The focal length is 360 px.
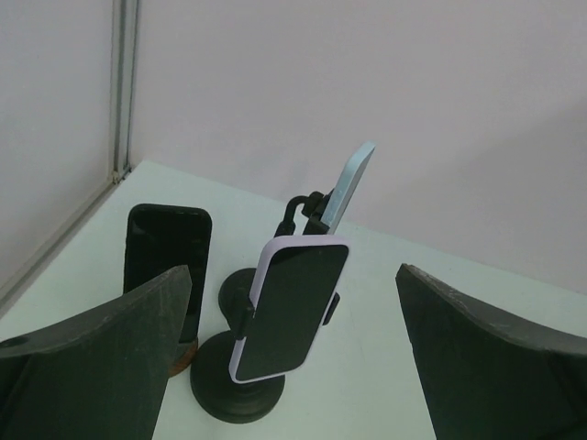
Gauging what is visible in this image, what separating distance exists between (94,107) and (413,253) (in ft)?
2.124

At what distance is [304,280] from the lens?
27.3 cm

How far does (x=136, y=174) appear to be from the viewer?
0.659 metres

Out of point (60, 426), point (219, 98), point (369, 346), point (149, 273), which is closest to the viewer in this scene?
point (60, 426)

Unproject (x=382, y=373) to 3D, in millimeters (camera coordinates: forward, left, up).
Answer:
(496, -120, -210)

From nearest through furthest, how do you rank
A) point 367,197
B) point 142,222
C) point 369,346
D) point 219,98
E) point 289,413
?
point 142,222 → point 289,413 → point 369,346 → point 219,98 → point 367,197

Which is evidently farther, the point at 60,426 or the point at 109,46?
the point at 109,46

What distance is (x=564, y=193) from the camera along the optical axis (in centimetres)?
70.0

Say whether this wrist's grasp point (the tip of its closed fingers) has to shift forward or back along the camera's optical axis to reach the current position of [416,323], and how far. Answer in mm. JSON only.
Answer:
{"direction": "back", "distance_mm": 26}

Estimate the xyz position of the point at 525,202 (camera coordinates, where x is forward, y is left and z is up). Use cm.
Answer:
(71.6, -46.0, 4.2)

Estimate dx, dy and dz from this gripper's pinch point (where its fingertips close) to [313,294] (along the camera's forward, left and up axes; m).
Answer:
(0.140, -0.015, -0.040)

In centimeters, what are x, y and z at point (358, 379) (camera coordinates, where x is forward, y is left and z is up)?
(47.6, -8.2, -20.9)

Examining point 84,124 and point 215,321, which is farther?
point 84,124

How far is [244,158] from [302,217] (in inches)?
6.43

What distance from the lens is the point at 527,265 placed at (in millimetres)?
813

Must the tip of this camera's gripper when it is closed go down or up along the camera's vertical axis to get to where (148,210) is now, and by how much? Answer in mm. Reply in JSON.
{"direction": "up", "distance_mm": 29}

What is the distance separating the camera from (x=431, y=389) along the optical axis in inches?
4.35

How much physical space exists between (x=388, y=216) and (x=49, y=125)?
60.1 centimetres

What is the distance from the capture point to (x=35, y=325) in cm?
39.3

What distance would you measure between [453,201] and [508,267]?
0.798ft

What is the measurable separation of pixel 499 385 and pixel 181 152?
69.2 cm

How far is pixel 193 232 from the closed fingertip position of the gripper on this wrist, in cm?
21.1

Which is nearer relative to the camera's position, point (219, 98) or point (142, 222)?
point (142, 222)

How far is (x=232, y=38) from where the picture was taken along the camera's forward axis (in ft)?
1.859

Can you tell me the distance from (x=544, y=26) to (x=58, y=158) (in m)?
0.739

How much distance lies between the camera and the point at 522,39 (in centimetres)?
54.7

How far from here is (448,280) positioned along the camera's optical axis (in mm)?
723
